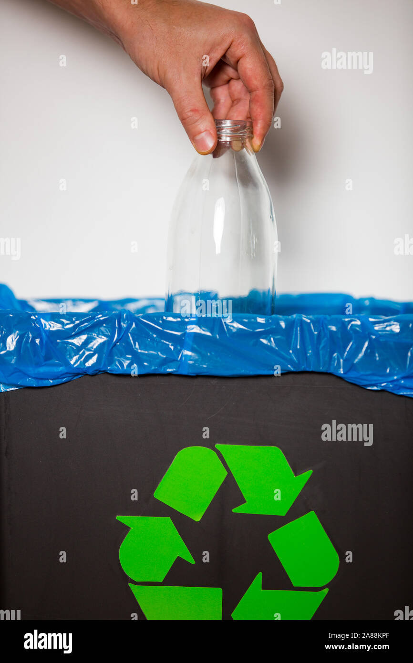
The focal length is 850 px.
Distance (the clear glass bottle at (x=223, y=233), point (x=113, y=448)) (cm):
20.3
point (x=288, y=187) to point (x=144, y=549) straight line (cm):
43.1
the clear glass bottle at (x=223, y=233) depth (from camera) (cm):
69.1
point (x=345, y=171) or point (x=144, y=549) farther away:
point (x=345, y=171)
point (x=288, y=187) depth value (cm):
88.2
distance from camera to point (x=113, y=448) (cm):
59.7
